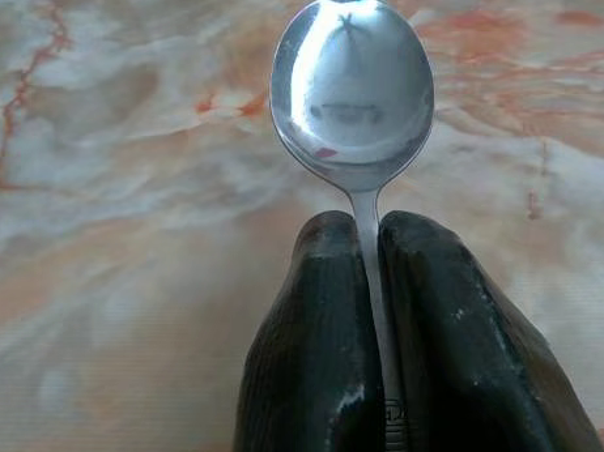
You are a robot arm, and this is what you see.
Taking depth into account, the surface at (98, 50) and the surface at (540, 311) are 257 millimetres apart.
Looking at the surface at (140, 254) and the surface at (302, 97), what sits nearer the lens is the surface at (302, 97).
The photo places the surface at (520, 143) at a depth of 183 millimetres.
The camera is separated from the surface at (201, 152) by 203 millimetres.
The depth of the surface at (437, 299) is 68 millimetres.
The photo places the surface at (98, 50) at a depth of 285 millimetres.
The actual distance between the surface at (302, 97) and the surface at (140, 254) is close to 79 millimetres.
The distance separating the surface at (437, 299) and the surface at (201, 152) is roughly 151 millimetres.
